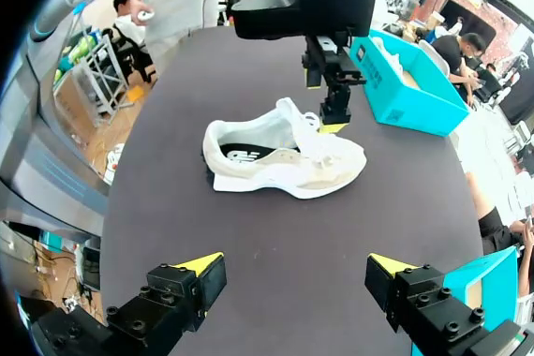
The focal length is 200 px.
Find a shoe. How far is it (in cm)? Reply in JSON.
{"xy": [303, 163], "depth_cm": 29.0}
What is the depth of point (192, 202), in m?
0.320
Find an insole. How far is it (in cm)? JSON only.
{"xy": [238, 152], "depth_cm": 32.6}
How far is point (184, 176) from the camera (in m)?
0.337
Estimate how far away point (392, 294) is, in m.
0.077
